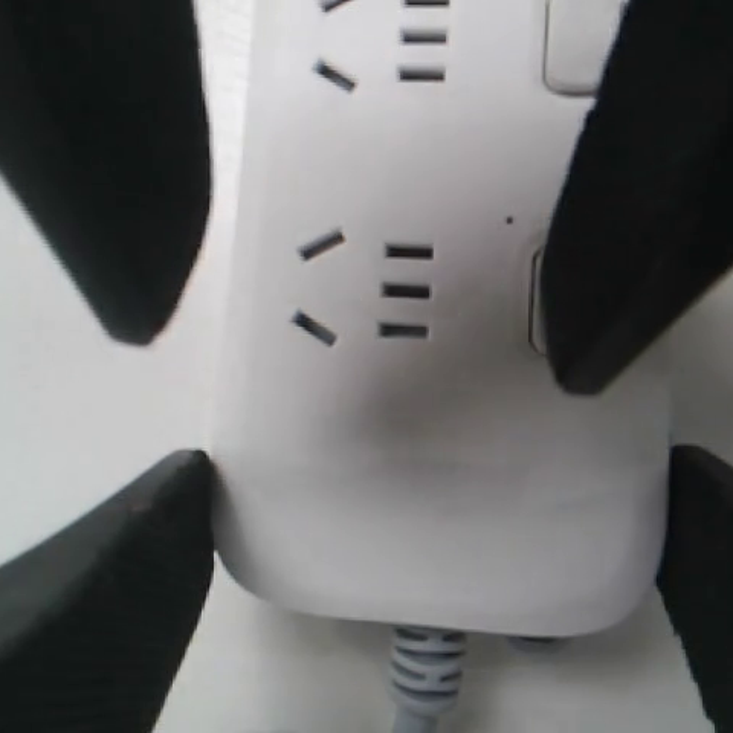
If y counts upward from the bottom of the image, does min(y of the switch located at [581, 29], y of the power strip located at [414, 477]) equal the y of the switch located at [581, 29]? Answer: No.
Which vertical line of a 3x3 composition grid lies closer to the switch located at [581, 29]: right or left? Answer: Right.
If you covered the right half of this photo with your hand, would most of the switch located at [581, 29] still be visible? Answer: No.
